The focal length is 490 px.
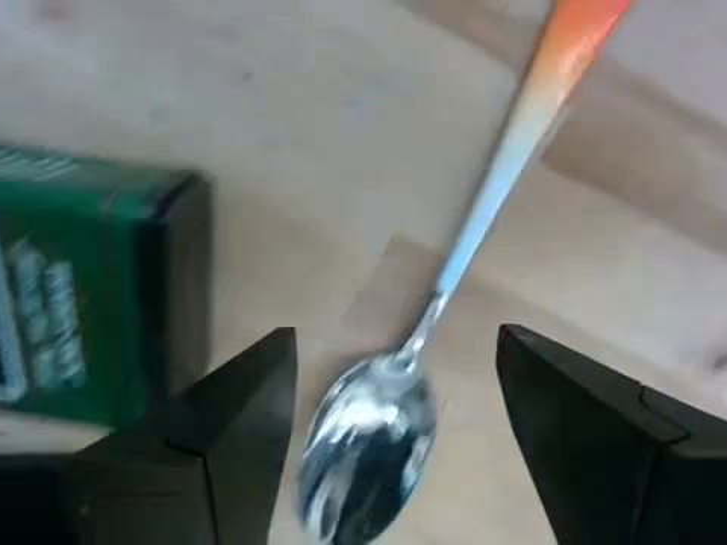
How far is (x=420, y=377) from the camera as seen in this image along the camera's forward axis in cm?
13.4

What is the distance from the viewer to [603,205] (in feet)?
0.374

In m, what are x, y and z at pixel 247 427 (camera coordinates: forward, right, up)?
(0.072, -0.017, -0.023)

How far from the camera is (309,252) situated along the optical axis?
0.122 meters

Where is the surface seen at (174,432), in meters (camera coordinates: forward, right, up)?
(0.062, -0.024, -0.020)

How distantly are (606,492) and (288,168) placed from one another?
8.8 cm

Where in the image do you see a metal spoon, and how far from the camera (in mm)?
(462, 258), 120 mm

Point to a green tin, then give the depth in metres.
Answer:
(17, 309), 0.098 metres

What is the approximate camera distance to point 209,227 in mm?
119

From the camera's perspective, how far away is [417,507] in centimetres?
15.8

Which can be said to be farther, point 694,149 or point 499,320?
point 499,320

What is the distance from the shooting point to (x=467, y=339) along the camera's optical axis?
0.131 meters

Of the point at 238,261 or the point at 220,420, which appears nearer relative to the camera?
the point at 220,420

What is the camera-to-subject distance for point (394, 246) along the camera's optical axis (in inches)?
4.75

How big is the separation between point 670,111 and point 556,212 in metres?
0.031

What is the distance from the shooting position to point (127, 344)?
101mm

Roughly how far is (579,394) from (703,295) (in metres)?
0.072

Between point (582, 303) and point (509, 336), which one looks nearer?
point (509, 336)

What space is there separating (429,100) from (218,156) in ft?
0.162
